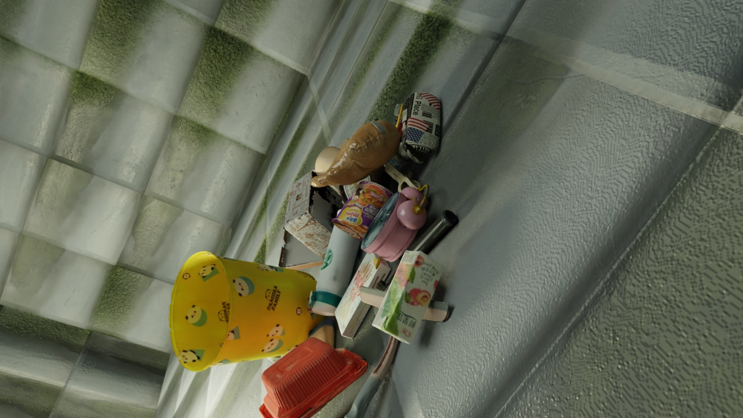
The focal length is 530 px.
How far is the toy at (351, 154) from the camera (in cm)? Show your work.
Edge pixels: (316, 187), (385, 120)
True size parallel to the image plane: about 18.7 cm
Apparent size = sqrt((385 - 316)^2 + (187 - 120)^2) = 96 px
Distance from the camera = focal length * true size / apparent size = 530 * 18.7 / 96 = 103.2 cm
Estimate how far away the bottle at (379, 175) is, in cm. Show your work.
Edge pixels: (340, 195), (409, 161)
True size parallel to the image plane: about 15.8 cm
Apparent size = sqrt((409 - 340)^2 + (195 - 161)^2) = 77 px
Distance from the camera = focal length * true size / apparent size = 530 * 15.8 / 77 = 108.8 cm
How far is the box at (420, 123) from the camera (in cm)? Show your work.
Edge pixels: (424, 92), (418, 163)
True size parallel to the image plane: about 13.5 cm
Apparent size = sqrt((424 - 418)^2 + (163 - 92)^2) = 71 px
Distance from the camera = focal length * true size / apparent size = 530 * 13.5 / 71 = 100.8 cm
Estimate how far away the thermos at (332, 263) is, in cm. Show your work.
Edge pixels: (347, 233), (322, 315)
True size parallel to the image plane: about 17.8 cm
Apparent size = sqrt((347 - 322)^2 + (315 - 233)^2) = 86 px
Distance from the camera = focal length * true size / apparent size = 530 * 17.8 / 86 = 109.7 cm
